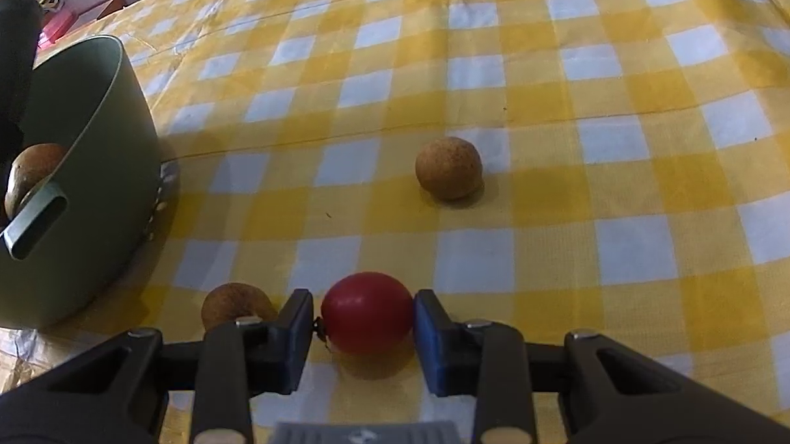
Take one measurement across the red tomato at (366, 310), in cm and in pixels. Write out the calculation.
Actual span: about 2.6 cm
Edge pixels: (366, 272), (366, 355)
Apparent span = 355 - 272 = 83 px
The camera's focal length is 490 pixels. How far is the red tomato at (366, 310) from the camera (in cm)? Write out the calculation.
Depth = focal length * actual span / apparent span = 490 * 2.6 / 83 = 15.3 cm
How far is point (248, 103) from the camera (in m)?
0.304
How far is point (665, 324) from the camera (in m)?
0.140
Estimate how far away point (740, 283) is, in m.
0.135
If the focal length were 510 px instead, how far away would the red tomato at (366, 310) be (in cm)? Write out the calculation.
Depth = focal length * actual span / apparent span = 510 * 2.6 / 83 = 16.0 cm
